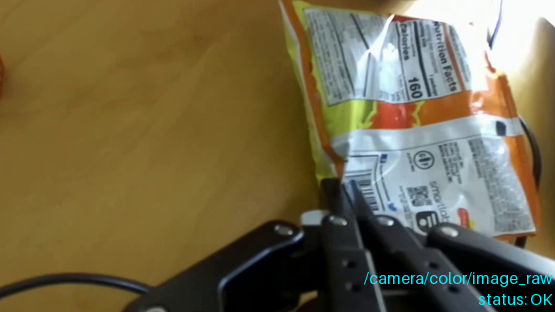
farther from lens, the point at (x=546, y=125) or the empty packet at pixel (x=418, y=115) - the point at (x=546, y=125)
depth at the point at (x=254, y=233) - 12 centimeters
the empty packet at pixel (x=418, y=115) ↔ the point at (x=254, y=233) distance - 10 centimeters
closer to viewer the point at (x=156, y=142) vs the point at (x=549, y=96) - the point at (x=156, y=142)
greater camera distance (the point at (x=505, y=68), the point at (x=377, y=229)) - the point at (x=505, y=68)
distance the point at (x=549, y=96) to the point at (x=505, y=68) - 5 centimeters
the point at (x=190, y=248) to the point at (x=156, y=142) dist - 5 centimeters
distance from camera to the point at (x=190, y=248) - 15 centimeters
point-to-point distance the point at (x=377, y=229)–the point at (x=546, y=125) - 22 centimeters
